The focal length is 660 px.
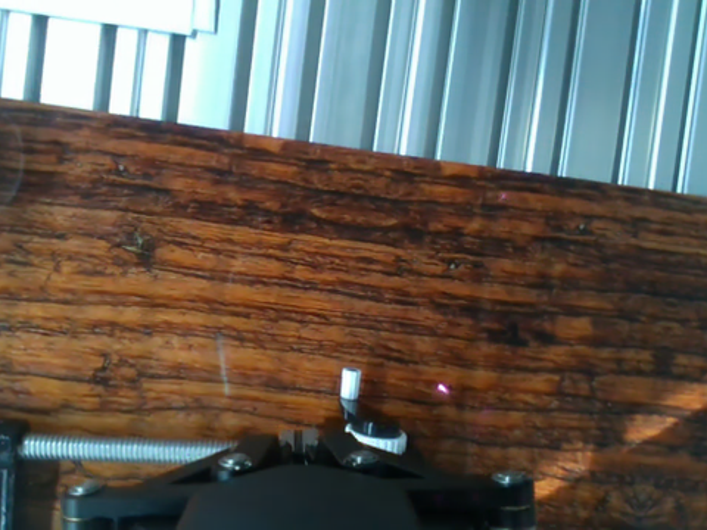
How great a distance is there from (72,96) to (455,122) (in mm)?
232

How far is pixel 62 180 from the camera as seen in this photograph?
0.385 m

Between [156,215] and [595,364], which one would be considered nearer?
[156,215]

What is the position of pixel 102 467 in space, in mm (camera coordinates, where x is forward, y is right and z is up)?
(395, -151, -122)

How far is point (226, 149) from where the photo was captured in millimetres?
397

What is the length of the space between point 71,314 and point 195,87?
0.155 metres

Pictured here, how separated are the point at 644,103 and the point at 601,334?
149 millimetres

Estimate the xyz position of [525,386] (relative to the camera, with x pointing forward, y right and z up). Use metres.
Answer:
(0.431, 0.108, -0.077)

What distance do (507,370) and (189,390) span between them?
19.9 centimetres

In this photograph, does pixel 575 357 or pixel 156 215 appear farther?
pixel 575 357

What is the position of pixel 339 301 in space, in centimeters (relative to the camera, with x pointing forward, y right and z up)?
(41.2, -0.9, -2.2)

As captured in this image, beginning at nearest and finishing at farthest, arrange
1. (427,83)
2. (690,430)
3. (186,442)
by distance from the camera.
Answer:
1. (186,442)
2. (427,83)
3. (690,430)

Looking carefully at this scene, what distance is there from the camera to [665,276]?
1.443 ft

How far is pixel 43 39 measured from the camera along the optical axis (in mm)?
380

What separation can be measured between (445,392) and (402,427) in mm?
35

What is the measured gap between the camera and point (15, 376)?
387mm

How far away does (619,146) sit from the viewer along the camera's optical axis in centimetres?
43.3

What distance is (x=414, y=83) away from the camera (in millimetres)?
413

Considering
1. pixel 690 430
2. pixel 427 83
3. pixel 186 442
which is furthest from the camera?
pixel 690 430

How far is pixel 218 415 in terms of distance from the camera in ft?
1.330

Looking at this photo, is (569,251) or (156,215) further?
(569,251)

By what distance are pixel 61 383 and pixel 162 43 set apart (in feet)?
0.697

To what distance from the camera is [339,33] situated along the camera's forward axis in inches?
15.94
